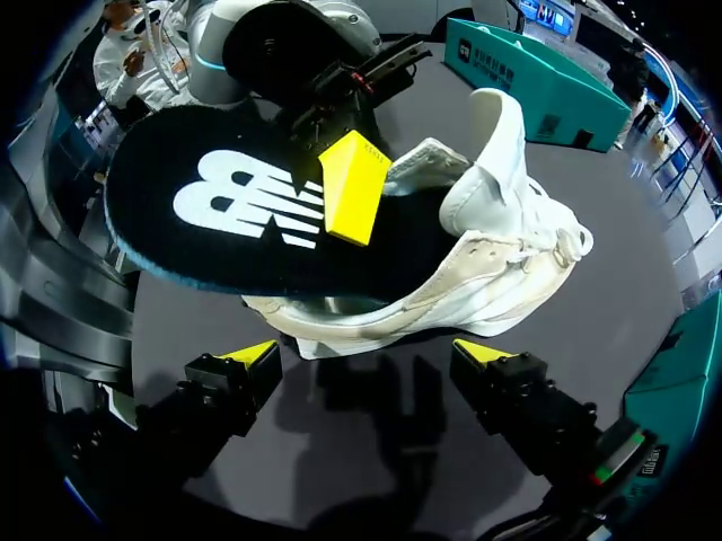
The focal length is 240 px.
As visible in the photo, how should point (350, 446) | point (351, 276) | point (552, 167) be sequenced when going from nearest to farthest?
point (351, 276), point (350, 446), point (552, 167)

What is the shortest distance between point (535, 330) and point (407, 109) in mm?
352

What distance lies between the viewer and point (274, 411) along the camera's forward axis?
0.163m

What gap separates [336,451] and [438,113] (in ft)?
1.469

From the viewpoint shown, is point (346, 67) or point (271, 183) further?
point (346, 67)

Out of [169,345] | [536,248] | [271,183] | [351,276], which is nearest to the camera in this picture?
[271,183]

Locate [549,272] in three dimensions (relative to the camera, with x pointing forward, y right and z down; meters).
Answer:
(0.143, 0.140, 0.010)

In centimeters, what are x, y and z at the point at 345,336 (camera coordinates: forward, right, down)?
(11.6, -1.0, 3.9)

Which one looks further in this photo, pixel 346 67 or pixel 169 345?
pixel 169 345

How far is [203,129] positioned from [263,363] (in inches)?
3.48

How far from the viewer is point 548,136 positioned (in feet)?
0.887

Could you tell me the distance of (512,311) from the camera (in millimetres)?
148

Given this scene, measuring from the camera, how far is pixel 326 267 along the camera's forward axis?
0.257ft

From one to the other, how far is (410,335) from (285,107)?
0.192 meters

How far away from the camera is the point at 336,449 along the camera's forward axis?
147 millimetres

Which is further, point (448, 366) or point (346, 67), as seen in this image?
point (448, 366)

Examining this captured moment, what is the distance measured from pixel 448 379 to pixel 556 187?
29.1 centimetres

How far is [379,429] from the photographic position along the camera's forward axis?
0.503 feet

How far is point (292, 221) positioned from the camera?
69mm

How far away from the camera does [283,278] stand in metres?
0.062

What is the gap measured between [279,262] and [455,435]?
0.190 m

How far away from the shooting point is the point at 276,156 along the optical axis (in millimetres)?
69

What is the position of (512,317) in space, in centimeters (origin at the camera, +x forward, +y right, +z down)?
(15.7, 11.4, 4.5)
